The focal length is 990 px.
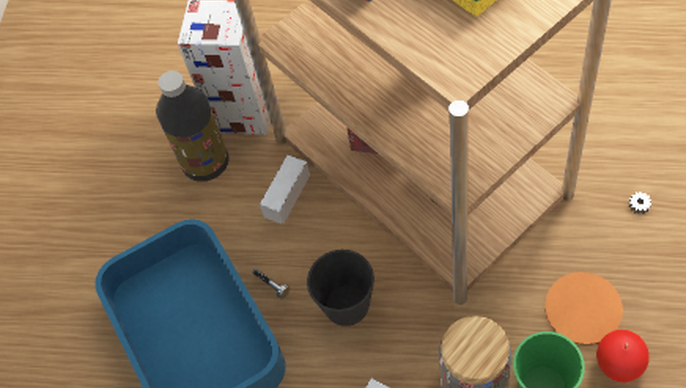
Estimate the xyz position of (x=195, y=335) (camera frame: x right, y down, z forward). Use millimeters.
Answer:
(-179, 173, 1246)

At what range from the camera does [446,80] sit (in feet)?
2.896

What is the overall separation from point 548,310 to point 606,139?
0.872 ft

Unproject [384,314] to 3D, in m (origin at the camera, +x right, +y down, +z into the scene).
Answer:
(0.052, 0.149, 1.235)

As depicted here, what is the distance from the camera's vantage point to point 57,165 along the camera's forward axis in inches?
54.87

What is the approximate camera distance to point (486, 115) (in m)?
1.100

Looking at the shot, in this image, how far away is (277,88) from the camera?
1420 mm

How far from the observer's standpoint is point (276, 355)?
1.167 m

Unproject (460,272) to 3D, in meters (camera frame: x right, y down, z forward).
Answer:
(0.136, 0.091, 1.148)

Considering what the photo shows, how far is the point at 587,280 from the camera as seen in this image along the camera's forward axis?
122.4 centimetres

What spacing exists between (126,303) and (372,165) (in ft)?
1.173

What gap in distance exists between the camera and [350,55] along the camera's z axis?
1.160 meters

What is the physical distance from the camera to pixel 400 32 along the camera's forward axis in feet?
3.001

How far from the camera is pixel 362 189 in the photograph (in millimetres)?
1305
